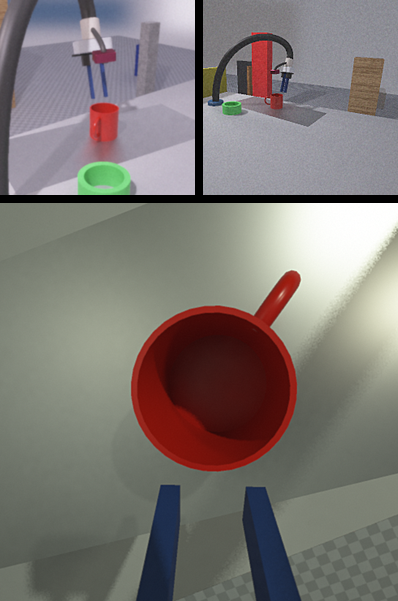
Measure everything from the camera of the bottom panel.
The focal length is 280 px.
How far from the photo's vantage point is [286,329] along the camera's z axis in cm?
19.5

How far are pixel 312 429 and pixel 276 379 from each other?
0.070m

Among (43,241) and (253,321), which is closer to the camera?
(253,321)

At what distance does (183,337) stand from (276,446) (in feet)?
0.345

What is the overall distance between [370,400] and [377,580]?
1110 millimetres

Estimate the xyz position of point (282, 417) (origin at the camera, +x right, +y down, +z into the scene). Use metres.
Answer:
(0.039, 0.007, 0.127)

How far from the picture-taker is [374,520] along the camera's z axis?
20.4 centimetres

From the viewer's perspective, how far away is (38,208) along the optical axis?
0.204 m

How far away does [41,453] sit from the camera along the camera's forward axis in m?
0.224

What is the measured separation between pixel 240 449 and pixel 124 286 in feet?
0.477

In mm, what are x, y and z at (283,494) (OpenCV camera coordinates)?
(64, 69, 208)

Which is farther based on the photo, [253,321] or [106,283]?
[106,283]

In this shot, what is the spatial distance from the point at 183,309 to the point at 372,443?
0.548 ft

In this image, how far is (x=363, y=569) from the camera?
3.156 ft

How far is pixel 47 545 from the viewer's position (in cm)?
23.2

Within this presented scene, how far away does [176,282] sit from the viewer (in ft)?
0.653

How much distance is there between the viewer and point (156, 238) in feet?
0.647

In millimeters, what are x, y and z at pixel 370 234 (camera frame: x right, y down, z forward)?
(115, -112, 183)

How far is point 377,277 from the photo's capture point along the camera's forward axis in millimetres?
186

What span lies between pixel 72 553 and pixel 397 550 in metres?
1.127
